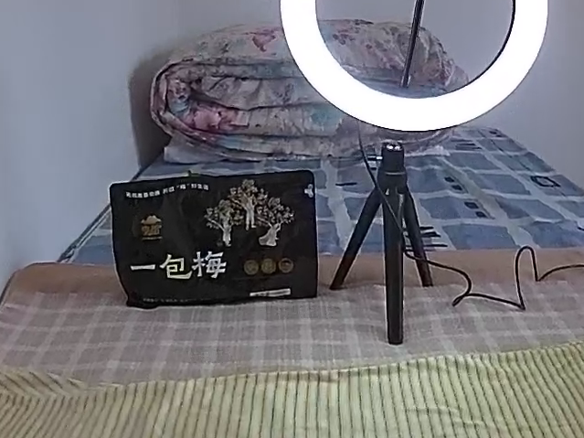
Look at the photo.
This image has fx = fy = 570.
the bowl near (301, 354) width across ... Not visible.
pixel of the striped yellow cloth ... (270, 413)
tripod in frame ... Yep.
